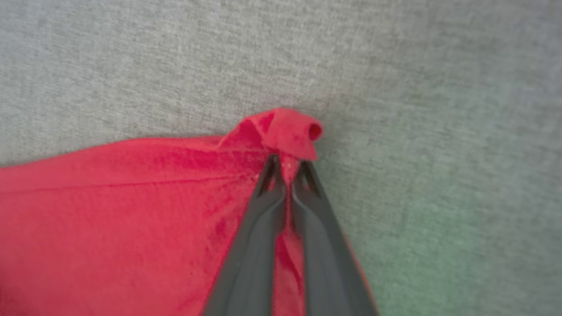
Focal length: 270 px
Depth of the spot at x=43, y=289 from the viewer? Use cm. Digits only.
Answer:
14.9
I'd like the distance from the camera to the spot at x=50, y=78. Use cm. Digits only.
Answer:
13.6
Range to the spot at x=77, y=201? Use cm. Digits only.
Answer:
14.0
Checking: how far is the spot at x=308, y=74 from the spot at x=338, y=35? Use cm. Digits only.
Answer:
1.8
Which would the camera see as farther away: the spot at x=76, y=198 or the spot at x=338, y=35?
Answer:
spot at x=76, y=198
